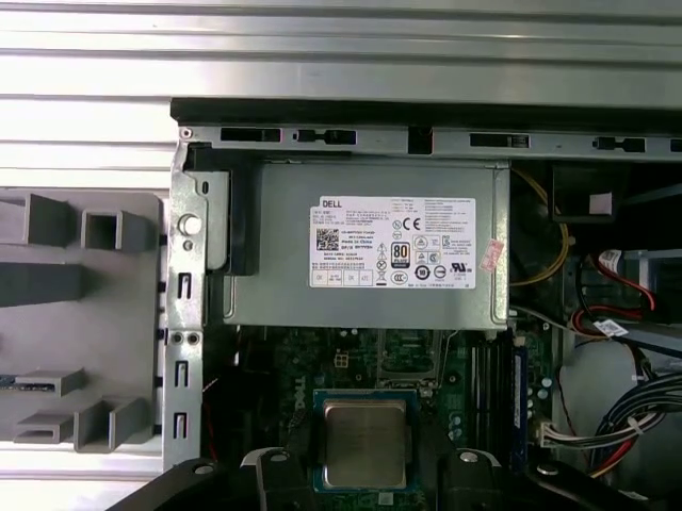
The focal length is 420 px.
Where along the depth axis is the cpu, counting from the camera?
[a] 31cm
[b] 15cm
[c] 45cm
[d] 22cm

[b]

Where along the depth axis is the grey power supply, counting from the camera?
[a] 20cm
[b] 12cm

[a]

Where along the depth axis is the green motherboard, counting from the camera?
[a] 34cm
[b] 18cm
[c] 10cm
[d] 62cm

[a]

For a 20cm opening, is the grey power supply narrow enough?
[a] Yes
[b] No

[a]

